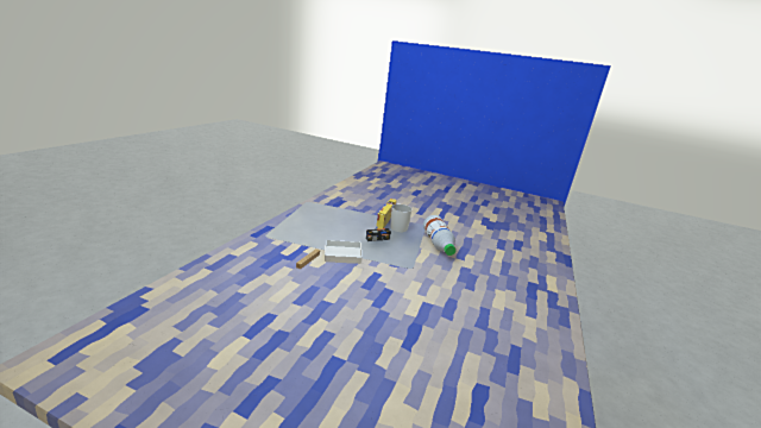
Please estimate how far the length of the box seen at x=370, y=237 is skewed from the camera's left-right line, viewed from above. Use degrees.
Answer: 22
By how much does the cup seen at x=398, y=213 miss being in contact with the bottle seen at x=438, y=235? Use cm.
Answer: 4.2
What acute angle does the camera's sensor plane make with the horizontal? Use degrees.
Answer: 67
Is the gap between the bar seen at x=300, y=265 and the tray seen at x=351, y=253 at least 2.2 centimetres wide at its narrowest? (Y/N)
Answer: N.
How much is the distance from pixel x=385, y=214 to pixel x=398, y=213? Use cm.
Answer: 4.5
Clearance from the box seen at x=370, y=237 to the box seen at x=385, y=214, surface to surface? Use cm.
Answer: 4.6
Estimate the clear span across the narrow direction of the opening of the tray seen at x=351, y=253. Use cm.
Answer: 8.0
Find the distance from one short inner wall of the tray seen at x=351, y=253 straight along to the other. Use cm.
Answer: 9.3
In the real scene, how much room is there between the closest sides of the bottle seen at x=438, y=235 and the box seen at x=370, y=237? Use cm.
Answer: 11.1
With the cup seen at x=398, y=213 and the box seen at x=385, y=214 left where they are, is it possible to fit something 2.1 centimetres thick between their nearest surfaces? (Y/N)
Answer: N.
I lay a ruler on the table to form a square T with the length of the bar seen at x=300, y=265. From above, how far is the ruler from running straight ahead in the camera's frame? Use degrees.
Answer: 66
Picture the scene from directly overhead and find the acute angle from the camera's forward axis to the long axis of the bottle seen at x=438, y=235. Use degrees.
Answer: 12
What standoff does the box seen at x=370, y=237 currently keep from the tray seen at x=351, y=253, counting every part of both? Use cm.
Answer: 4.9
